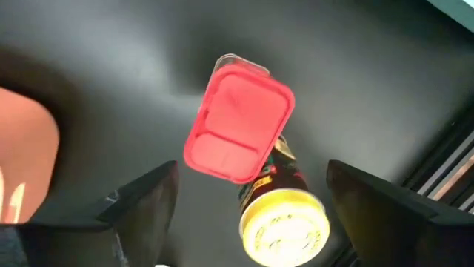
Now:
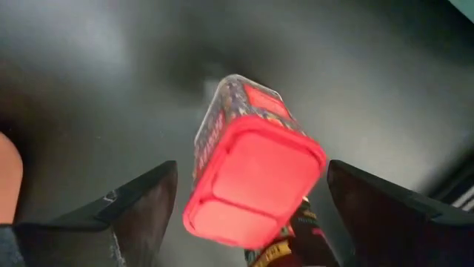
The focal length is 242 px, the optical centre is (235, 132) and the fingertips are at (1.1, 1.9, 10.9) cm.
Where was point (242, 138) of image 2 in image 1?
[225, 79]
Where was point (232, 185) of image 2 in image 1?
[220, 119]
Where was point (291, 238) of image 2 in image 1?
[273, 174]
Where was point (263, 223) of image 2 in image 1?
[246, 155]
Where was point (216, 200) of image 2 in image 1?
[208, 133]
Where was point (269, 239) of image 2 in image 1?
[254, 173]
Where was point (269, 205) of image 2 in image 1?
[250, 137]
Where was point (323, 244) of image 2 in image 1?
[300, 180]
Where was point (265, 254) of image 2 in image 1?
[252, 187]
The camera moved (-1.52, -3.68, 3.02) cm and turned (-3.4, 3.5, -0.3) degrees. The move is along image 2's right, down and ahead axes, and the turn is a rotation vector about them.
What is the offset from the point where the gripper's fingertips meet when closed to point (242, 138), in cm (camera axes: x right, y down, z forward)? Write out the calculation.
In image 1: (225, 79)
Lens distortion: small
With the camera's turn undone = (225, 79) rotated by (3.4, -3.5, 0.3) degrees = (210, 63)
Parallax in y = 63 - 138 = -75 px
Pixels from centre = 63 - 132 = -69 px
Depth = (focal length × move down - pixels from centre × move ahead) / parallax = (242 × (-3.68) - (-69) × 3.02) / (-75) = (-890.56 - (-208.38)) / (-75) = -682.18 / (-75) = 9.1 cm
Right of the camera = (x - centre x) × depth / focal length = (242 - 235) × 9.1 / 242 = 0.3 cm
Down from the camera = (y - centre y) × depth / focal length = (138 - 132) × 9.1 / 242 = 0.2 cm
From the fingertips = (right, down, depth) - fingertips = (0.3, 0.2, 9.1) - (1.1, 1.9, 10.9) = (-0.8, -1.7, -1.8) cm
Between the fingers? no
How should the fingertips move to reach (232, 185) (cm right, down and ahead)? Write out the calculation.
In image 1: (220, 119)
Lens distortion: small
With the camera's turn undone = (220, 119) rotated by (3.4, -3.5, 0.3) degrees = (205, 104)
Parallax in y = 104 - 185 = -81 px
Pixels from centre = 104 - 132 = -28 px
Depth = (focal length × move down - pixels from centre × move ahead) / parallax = (242 × (-3.68) - (-28) × 3.02) / (-81) = (-890.56 - (-84.56)) / (-81) = -806 / (-81) = 10.0 cm
Right of the camera = (x - centre x) × depth / focal length = (232 - 235) × 10.0 / 242 = -0.1 cm
Down from the camera = (y - centre y) × depth / focal length = (185 - 132) × 10.0 / 242 = 2.2 cm
From the fingertips = (right, down, depth) - fingertips = (-0.1, 2.2, 10.0) - (1.1, 1.9, 10.9) = (-1.2, 0.3, -0.9) cm
Between the fingers? yes
